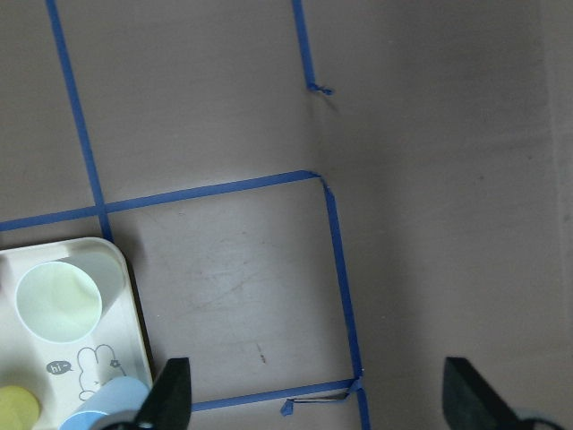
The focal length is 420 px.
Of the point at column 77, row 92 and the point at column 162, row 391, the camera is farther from the point at column 77, row 92.
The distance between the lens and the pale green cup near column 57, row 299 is 42.3 centimeters.
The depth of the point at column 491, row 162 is 42.4 centimeters.
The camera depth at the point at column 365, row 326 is 45.1 centimeters.
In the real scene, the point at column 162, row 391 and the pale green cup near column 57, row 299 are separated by 36.4 centimeters, point to point.
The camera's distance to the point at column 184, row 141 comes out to 41.9 centimeters.
